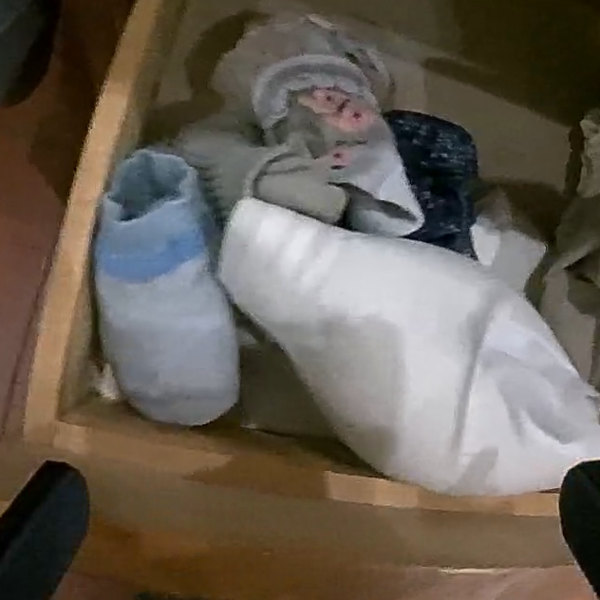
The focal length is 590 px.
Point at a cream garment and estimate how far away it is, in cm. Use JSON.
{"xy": [428, 365], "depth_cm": 16.7}
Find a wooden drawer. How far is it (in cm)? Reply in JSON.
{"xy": [492, 31], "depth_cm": 29.5}
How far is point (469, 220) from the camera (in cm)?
21.2
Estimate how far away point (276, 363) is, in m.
0.250
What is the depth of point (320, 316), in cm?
17.0
